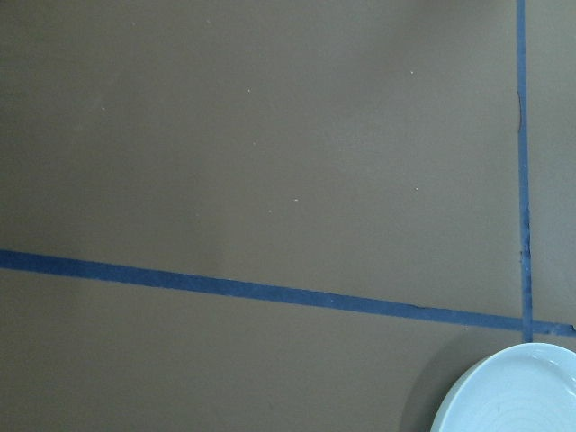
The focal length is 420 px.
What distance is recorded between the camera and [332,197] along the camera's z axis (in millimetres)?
292

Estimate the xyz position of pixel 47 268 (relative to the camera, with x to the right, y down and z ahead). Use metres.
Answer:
(-0.133, 0.028, 0.231)

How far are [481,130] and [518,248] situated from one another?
101 millimetres

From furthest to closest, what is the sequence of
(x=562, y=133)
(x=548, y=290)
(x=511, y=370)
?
(x=562, y=133)
(x=548, y=290)
(x=511, y=370)

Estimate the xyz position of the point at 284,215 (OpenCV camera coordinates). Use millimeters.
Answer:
(-2, -2, 279)

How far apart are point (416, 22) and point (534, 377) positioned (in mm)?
291

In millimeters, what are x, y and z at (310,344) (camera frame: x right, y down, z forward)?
(14, 81, 270)

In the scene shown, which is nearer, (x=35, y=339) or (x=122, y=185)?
(x=35, y=339)

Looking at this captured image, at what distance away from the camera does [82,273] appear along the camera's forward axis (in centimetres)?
23.6

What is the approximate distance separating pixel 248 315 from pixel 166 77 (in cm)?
16.1

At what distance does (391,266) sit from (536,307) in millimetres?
133

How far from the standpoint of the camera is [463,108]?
0.342 m

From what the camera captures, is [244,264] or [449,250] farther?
[449,250]

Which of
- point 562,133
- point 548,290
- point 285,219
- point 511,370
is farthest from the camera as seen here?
point 562,133

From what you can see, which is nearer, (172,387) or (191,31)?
(172,387)

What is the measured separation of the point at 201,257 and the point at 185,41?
143 millimetres

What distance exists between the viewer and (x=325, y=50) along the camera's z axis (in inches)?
12.19

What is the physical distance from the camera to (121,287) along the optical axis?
0.790ft

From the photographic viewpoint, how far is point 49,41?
251 millimetres

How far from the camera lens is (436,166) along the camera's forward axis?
324 mm

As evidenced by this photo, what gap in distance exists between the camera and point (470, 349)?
1.003 feet

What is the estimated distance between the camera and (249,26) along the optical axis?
0.963ft

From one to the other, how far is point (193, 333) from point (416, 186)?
0.190 meters
